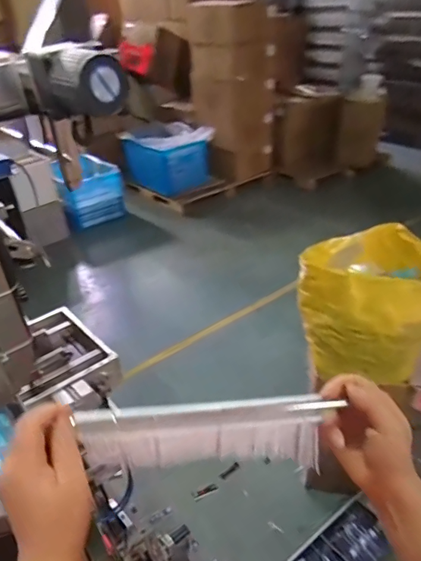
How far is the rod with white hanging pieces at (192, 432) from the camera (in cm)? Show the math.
Opposite edges: (76, 430), (318, 430)
Physical size ≈ 22.1 cm
Size in the image = 318 − 76 = 242 px
Focal length ≈ 440 px
Distance = focal length × physical size ÷ size in the image = 440 × 22.1 ÷ 242 = 40.2 cm
